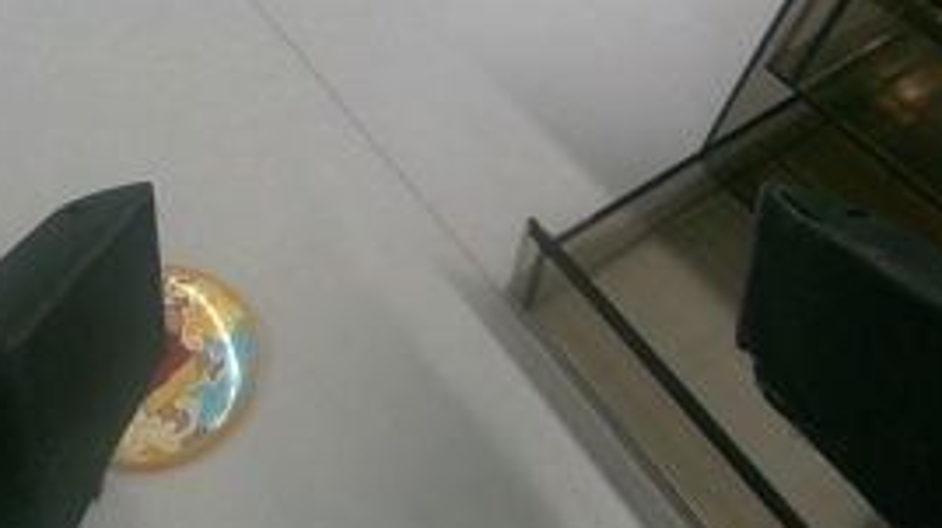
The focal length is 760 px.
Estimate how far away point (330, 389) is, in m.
0.16
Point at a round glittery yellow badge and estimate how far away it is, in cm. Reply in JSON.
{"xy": [197, 400], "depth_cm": 15.3}
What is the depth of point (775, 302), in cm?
8.9
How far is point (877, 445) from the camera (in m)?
0.07
